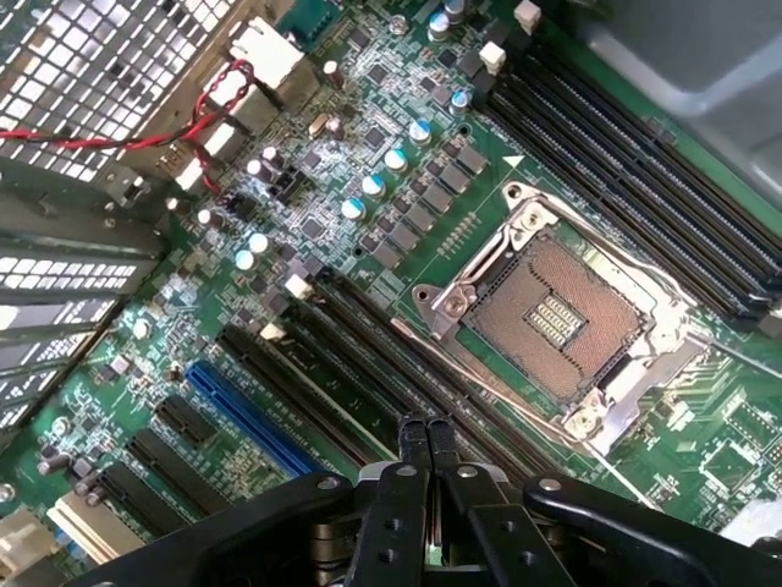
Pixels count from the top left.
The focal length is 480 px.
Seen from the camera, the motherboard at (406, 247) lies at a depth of 7.6 inches.
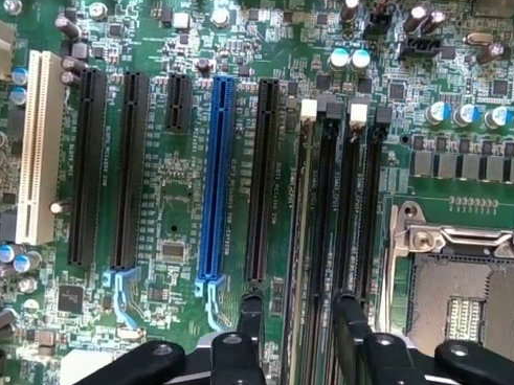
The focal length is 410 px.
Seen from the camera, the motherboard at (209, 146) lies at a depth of 7.2 inches.
